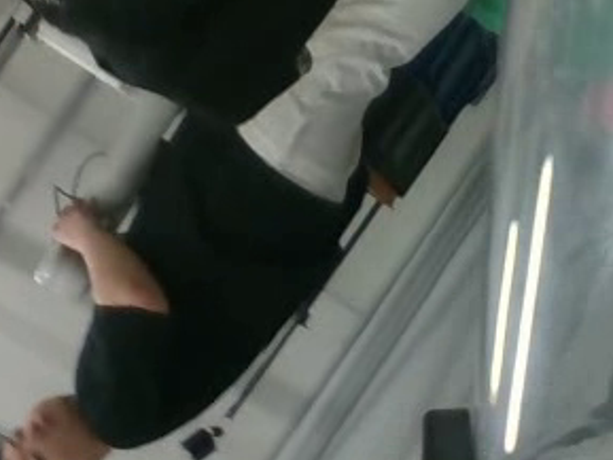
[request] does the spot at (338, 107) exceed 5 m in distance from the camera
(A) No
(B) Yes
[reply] (A)
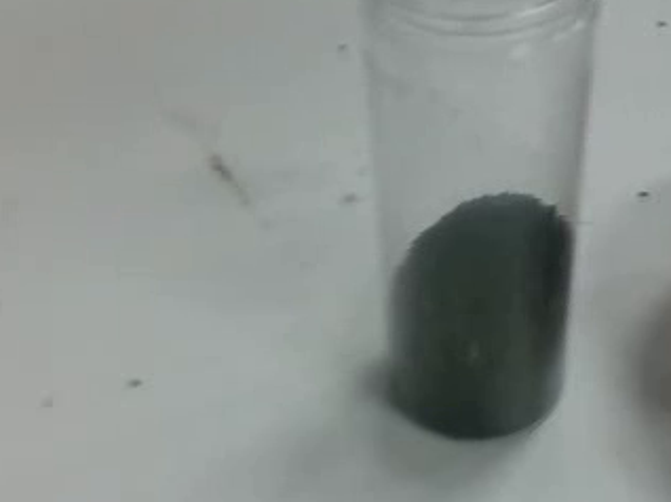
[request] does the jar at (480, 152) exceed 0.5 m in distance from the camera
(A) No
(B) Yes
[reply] (A)
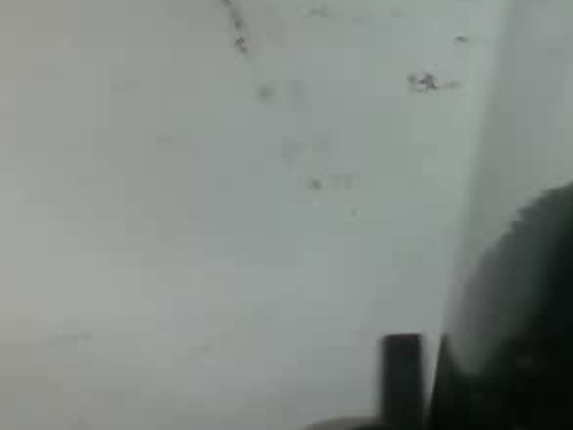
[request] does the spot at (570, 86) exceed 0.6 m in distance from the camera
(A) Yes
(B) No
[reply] (B)
